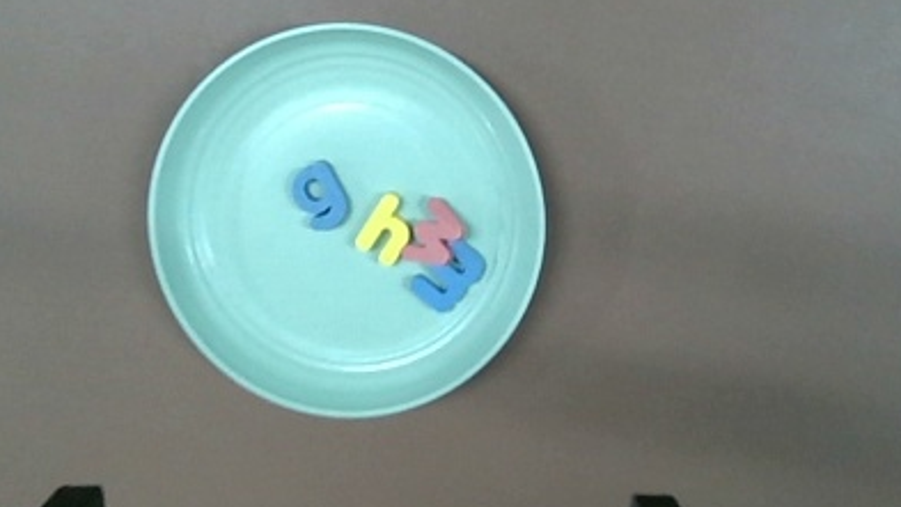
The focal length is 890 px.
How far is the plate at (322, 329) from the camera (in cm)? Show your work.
Physical size ≈ 19.9 cm
Opposite edges: (150, 220), (544, 220)
Size in the image = 544 - 150 = 394 px
Distance = focal length · physical size / size in the image = 890 · 19.9 / 394 = 45.0 cm
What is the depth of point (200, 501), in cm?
50.1
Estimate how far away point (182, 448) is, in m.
0.497
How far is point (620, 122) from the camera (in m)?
0.456
